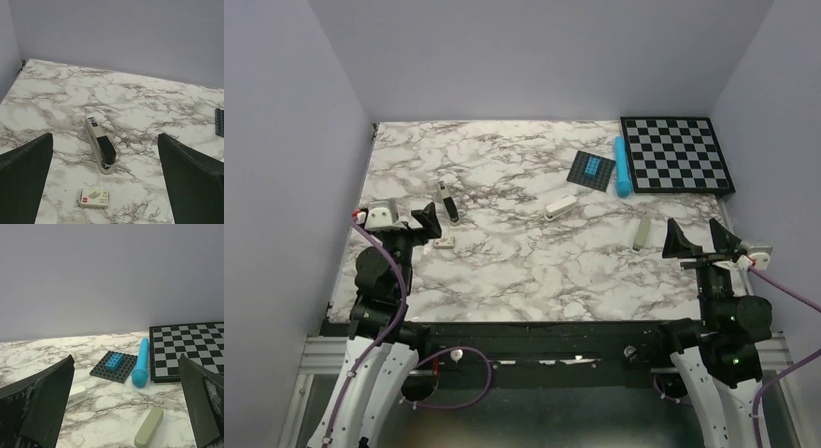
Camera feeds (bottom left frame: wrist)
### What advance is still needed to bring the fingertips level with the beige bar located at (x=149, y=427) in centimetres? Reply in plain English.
About 2.0 cm.

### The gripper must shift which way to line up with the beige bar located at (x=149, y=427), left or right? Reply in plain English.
Looks like right.

